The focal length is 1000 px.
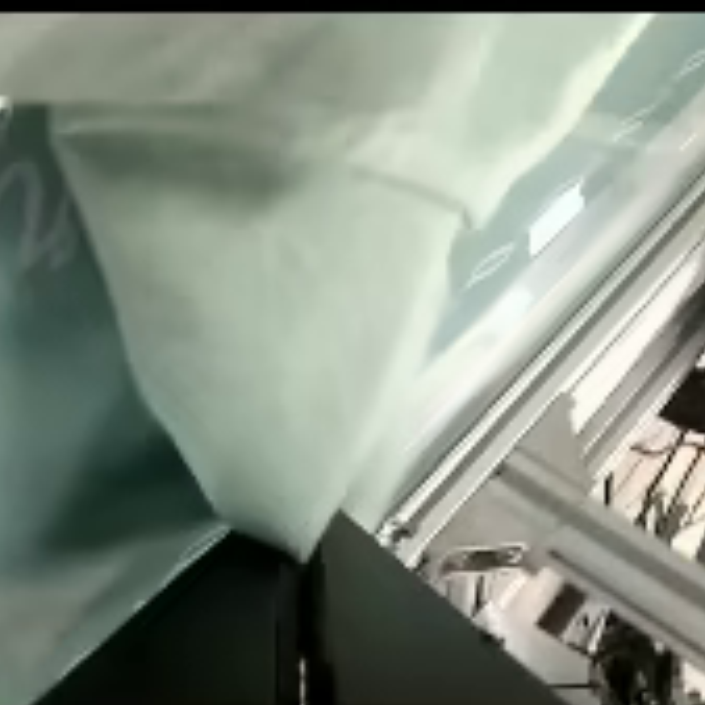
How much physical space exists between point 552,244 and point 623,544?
0.309ft

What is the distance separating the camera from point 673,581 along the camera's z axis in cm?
30.1

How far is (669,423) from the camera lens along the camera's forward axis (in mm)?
554

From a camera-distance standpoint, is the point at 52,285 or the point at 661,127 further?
the point at 661,127

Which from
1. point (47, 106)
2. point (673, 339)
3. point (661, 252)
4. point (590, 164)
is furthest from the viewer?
point (673, 339)

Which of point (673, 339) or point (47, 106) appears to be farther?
point (673, 339)

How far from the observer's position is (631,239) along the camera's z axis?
14.66 inches

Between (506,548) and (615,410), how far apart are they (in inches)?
7.96

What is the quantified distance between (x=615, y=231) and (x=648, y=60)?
0.07 metres

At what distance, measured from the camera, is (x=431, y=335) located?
258 millimetres

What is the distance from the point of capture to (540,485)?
1.044ft

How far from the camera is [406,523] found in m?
0.31

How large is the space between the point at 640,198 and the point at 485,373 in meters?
0.09

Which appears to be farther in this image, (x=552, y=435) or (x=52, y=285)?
(x=552, y=435)

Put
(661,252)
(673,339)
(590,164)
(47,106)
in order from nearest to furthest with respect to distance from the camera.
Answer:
(47,106)
(590,164)
(661,252)
(673,339)

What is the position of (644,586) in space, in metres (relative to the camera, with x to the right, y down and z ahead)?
(0.087, 0.070, 0.301)

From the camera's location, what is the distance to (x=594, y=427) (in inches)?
19.02

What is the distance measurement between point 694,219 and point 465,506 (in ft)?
0.52

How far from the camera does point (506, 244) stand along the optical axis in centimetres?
26.9

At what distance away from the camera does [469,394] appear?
31.1cm

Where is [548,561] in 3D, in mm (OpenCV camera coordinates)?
(60, 64, 308)

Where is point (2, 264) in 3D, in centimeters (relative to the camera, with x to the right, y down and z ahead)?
(-4.8, -1.2, 13.6)
